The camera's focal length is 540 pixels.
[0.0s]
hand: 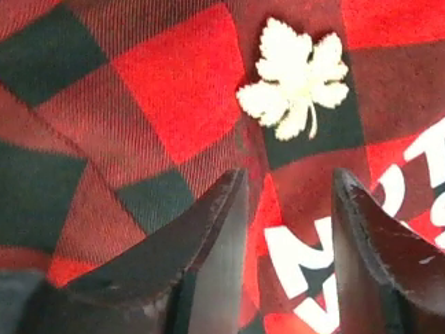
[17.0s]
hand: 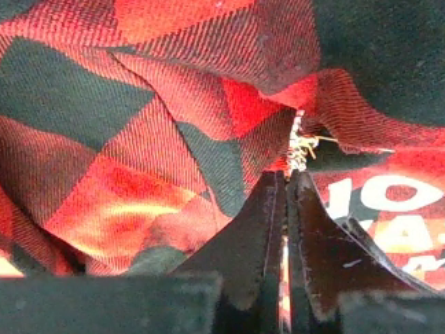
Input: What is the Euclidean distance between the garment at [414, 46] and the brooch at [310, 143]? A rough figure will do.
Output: They're about 6cm apart.
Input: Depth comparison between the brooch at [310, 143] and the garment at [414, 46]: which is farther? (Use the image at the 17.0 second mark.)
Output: It's the brooch.
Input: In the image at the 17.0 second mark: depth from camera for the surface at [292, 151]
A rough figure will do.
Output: About 16cm from the camera.
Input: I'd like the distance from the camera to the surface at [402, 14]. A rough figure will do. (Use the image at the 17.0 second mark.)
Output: About 10cm from the camera.
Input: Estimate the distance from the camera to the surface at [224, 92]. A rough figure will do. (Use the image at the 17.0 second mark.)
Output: Roughly 15cm.
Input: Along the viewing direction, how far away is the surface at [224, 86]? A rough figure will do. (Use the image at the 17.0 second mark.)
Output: Roughly 14cm from the viewpoint.
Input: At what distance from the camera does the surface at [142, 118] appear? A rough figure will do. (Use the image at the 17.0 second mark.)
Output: Estimated at 16cm.
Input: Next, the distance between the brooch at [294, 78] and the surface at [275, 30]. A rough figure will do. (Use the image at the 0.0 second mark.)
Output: Roughly 2cm in a straight line.
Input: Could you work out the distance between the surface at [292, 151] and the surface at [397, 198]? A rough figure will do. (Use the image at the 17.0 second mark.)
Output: My estimate is 9cm.
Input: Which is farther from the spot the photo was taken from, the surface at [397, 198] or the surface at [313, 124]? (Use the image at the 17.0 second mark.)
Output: The surface at [397, 198] is further away.
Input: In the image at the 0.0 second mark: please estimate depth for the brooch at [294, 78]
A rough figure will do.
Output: Close to 18cm.
